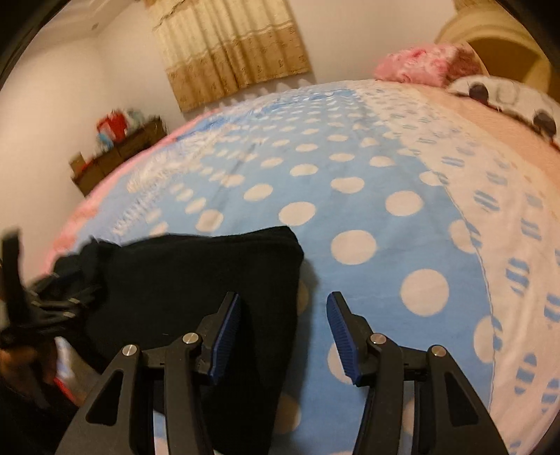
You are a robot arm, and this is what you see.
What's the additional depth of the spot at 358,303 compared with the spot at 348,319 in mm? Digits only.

31

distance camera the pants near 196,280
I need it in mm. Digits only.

136

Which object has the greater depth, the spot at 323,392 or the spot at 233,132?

spot at 233,132

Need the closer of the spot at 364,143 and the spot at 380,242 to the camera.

spot at 380,242

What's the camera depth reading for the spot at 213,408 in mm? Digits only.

79

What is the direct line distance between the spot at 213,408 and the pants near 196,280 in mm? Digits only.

84

